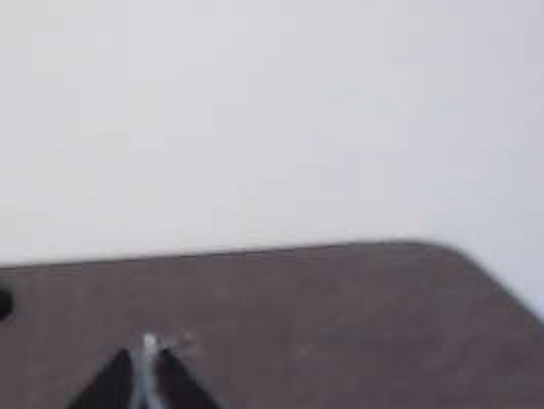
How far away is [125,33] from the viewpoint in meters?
0.796

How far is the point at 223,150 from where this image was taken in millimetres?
860

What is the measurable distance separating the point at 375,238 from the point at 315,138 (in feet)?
0.409

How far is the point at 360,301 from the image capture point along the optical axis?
82.0cm

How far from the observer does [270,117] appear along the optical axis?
2.814 ft

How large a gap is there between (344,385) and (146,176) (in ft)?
0.938

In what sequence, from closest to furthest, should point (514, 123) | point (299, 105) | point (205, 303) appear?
1. point (205, 303)
2. point (299, 105)
3. point (514, 123)

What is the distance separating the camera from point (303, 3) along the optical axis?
0.822 meters

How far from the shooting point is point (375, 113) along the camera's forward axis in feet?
2.876

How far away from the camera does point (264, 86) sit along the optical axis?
84.5 cm

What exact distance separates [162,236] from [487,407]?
1.139ft

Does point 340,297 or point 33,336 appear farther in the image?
point 340,297

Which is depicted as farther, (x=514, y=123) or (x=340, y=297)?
(x=514, y=123)

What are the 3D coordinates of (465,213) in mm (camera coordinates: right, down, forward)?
(187, 9, 940)

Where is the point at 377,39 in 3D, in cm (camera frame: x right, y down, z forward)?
(9.4, -14.8, 84.9)

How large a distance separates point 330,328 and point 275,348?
0.061m

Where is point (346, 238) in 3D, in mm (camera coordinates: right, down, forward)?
(72, 33, 922)

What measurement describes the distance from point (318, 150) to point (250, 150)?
0.064 meters

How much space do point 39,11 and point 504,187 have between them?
0.478 metres

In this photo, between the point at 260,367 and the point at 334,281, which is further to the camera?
the point at 334,281

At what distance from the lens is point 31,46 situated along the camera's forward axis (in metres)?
0.782

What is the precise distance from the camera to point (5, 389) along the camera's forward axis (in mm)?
649

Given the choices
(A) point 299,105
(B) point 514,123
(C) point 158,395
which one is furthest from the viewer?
(B) point 514,123
